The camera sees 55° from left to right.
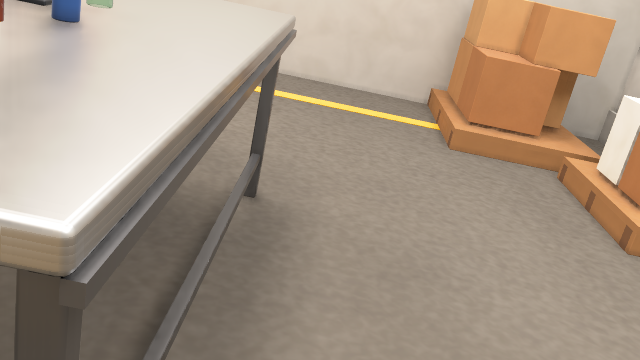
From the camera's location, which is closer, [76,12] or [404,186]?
[76,12]

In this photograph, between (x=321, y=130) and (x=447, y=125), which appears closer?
(x=321, y=130)

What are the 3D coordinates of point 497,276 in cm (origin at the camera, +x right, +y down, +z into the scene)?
(76.2, 41.4, 263.8)

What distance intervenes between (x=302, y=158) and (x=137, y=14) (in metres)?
1.841

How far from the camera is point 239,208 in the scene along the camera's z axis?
275.9 centimetres

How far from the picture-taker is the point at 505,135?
4509 mm

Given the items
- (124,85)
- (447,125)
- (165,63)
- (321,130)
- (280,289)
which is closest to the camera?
(124,85)

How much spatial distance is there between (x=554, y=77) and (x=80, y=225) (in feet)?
14.401

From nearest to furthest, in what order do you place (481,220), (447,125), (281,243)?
1. (281,243)
2. (481,220)
3. (447,125)

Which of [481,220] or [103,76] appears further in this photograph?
[481,220]

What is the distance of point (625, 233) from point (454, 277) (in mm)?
1280

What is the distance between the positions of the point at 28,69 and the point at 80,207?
54.4 centimetres

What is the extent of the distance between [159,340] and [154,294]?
0.583 meters

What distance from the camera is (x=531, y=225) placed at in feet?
10.862

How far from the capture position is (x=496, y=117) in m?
4.577

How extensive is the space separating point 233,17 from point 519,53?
3.316 meters

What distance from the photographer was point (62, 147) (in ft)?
2.457

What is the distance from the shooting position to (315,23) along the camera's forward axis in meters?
5.642

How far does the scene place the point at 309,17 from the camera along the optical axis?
5627 millimetres

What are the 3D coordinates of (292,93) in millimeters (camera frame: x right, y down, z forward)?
(-229, -721, 5120)

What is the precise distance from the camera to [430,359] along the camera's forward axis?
1.969 meters

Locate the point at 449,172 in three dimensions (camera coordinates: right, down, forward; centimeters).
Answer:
(82.6, -4.8, 391.8)

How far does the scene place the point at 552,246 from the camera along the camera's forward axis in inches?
121.56
